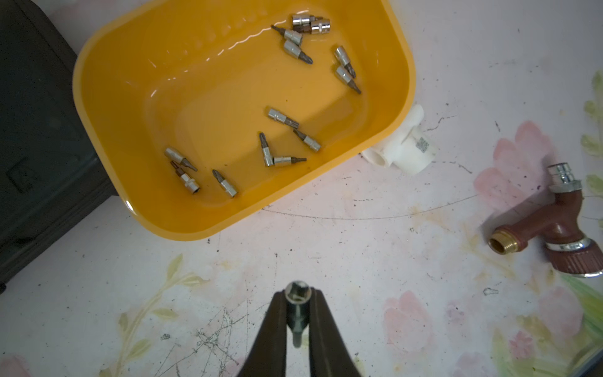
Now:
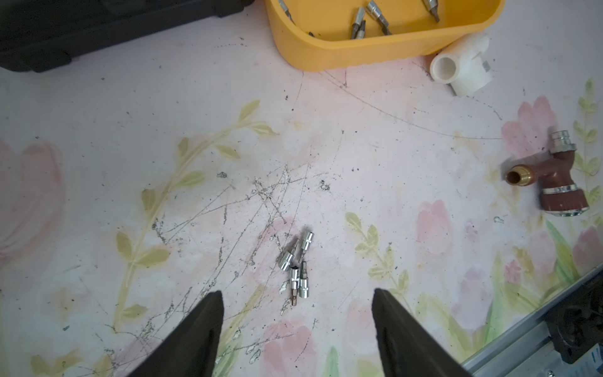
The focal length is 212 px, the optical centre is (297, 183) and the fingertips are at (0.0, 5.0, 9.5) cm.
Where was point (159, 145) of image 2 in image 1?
[101, 327]
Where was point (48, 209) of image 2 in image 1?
out of view
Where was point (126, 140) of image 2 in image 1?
[73, 333]
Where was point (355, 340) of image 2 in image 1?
out of view
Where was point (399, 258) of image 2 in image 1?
[371, 367]
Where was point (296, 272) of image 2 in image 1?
out of view
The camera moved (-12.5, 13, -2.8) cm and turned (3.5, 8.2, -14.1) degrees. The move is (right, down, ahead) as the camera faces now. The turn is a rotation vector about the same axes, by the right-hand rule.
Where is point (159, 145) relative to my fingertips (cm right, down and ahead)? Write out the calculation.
Match in image 1: (101, 327)
Lens distortion: small
Corrected for the turn = (101, 327) rotated by (-3.5, -8.2, 14.1) degrees = (-16, 306)
Disparity in x = -16 − 159 = -175 px
Pixels from centre = -16 − 297 = -313 px
Depth = (focal length × move right − pixels from centre × move ahead) ÷ disparity = (212 × (-12.5) − (-313) × (-2.8)) ÷ (-175) = (-2650 − 876.4) ÷ (-175) = -3526.4 ÷ (-175) = 20.2 cm
Right of the camera ≈ -13.2 cm
Down from the camera ≈ -3.4 cm
Offset = (right, down, depth) − fingertips = (-13.2, -3.4, 20.2) − (0.0, 5.0, 9.5) = (-13.2, -8.4, 10.7) cm
Between the fingers? no
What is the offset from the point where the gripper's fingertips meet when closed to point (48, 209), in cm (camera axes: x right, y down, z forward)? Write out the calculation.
Match in image 1: out of view, so can't triangulate
Depth by eye ≈ 18.7 cm
Right of the camera ≈ -22.1 cm
Down from the camera ≈ 2.1 cm
Offset = (right, down, depth) − fingertips = (-22.1, 2.1, 18.7) − (0.0, 5.0, 9.5) = (-22.1, -2.9, 9.2) cm
Between the fingers? no
